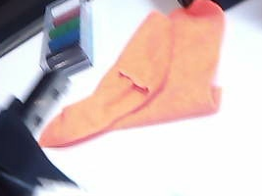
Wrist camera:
Tell me the depth offset from the point at (x=189, y=1) to the point at (x=2, y=86). I need it in cm. Digits only.

11.5

Which of the orange cloth at (x=153, y=78) and the point at (x=226, y=169) is at the greater distance from the camera?

orange cloth at (x=153, y=78)

distance from camera to the point at (x=2, y=99)? I need it in cm. Digits only.

74.9

Can you see whether the point at (x=94, y=68) or the point at (x=249, y=161) is farther from the camera?

point at (x=94, y=68)

the depth at the point at (x=169, y=158)? I need it in cm. Digits only.

49.4

What's the distance between the orange cloth at (x=153, y=78) and the point at (x=2, y=86)? I need it in cm. Digits only.

32.6

